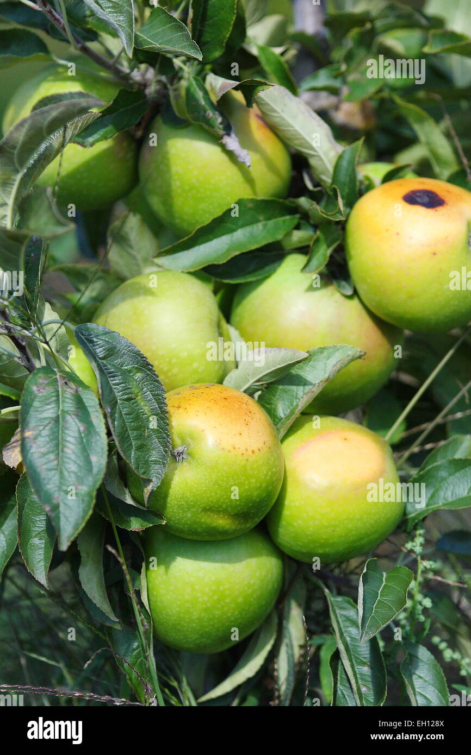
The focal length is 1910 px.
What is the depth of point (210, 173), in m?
0.900
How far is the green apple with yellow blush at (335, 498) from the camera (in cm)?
86.4
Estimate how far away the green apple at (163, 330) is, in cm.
87.5
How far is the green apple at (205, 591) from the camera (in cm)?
85.4
